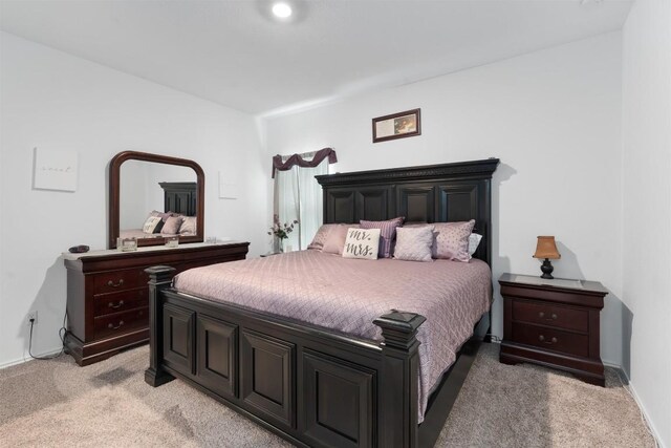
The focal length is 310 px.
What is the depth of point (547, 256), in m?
2.623
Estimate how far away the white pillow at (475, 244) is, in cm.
295.1
